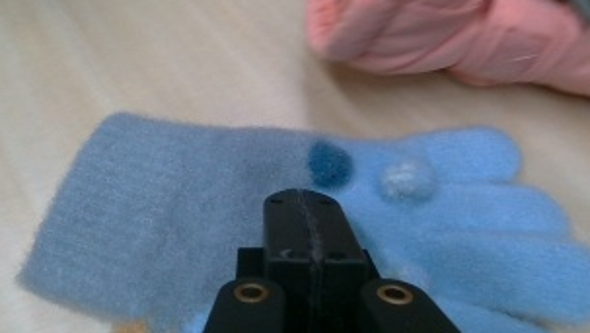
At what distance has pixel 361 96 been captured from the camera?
137mm

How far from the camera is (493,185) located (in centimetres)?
10.8

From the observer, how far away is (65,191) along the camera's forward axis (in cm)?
12.1

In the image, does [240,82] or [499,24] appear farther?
[240,82]

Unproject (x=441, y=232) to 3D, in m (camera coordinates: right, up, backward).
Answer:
(0.031, -0.015, -0.094)

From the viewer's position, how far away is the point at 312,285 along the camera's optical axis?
2.85 inches

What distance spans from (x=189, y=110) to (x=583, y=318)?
0.121 m

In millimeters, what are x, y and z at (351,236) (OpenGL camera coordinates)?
(10, -13, -80)

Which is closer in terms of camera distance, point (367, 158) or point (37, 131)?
point (367, 158)

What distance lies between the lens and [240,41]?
0.481 ft

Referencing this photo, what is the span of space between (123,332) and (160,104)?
0.231ft

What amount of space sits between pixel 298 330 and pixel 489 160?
78mm

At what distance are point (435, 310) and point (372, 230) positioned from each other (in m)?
0.032

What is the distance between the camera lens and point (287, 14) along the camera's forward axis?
0.499 ft

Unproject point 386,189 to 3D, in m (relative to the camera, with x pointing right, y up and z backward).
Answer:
(0.021, -0.005, -0.099)

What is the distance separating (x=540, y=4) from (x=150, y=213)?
114 millimetres

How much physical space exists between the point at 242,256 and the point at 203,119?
0.061m

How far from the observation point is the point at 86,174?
0.123 meters

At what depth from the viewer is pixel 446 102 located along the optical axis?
0.137 meters

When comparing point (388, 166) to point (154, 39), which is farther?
point (154, 39)

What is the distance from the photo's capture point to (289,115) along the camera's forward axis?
0.438 feet
